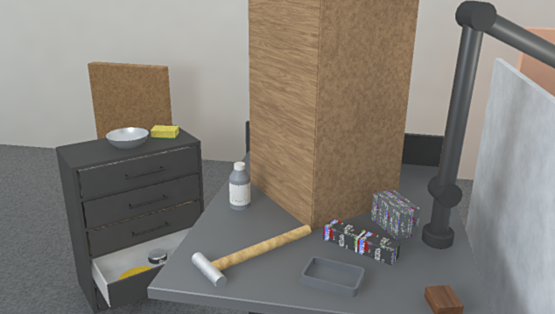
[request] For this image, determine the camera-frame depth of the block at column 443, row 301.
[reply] 0.92 meters
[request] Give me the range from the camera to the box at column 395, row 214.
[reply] 1.16 meters
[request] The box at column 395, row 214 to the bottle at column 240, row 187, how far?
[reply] 0.42 meters
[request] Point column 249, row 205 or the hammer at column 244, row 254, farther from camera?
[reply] point column 249, row 205
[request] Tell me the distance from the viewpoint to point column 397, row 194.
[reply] 1.24 meters
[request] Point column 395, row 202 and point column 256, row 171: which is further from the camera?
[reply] point column 256, row 171
